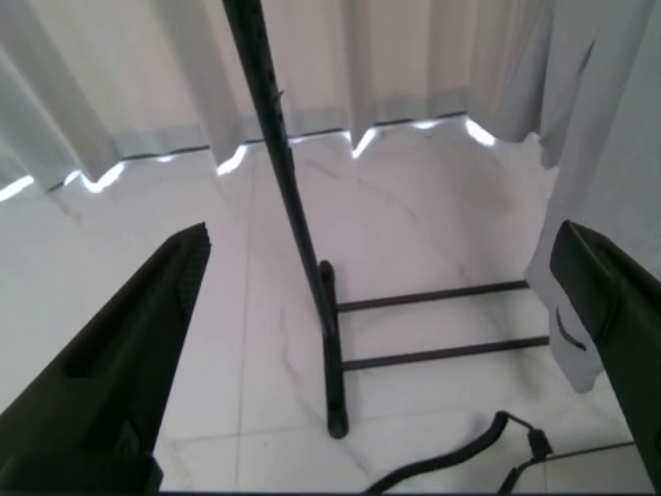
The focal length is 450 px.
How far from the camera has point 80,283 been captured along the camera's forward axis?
118.5cm

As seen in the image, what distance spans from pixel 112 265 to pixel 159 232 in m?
0.15

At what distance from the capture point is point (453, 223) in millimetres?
1149

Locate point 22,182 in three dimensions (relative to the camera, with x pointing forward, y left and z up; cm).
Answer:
(141.8, 95.8, 20.4)

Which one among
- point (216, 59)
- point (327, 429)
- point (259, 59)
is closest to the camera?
point (259, 59)

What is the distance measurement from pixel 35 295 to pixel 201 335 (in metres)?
0.50

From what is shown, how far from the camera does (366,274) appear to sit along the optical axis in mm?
1088

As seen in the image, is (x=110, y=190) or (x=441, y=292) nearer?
(x=441, y=292)

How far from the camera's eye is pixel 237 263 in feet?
3.79

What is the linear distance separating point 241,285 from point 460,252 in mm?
544

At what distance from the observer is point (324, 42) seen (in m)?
1.19

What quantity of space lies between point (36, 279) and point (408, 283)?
3.215ft

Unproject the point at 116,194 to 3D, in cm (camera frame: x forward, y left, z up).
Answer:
(136.9, 64.3, 16.0)

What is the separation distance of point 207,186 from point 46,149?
0.49 m

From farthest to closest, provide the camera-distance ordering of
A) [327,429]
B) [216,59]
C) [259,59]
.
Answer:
[216,59], [327,429], [259,59]

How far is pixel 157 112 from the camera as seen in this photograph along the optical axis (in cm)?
133.6

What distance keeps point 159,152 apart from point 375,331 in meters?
0.92

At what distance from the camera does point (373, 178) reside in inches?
50.72

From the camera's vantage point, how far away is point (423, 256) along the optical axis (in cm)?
109.6

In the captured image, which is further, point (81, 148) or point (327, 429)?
point (81, 148)

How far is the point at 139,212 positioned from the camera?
1.31 metres

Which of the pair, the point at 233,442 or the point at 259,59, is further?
the point at 233,442

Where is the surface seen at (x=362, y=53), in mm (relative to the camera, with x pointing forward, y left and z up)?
(1207, -90, 527)
